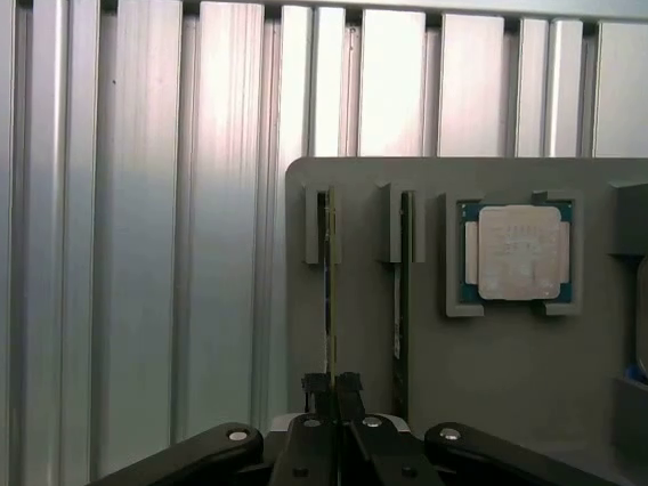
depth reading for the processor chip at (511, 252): 20.7 centimeters
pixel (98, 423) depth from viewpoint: 21.7 centimeters
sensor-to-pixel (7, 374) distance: 21.4 centimeters
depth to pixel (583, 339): 22.3 centimeters
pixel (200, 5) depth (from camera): 22.2 centimeters
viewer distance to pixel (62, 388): 21.6 centimeters
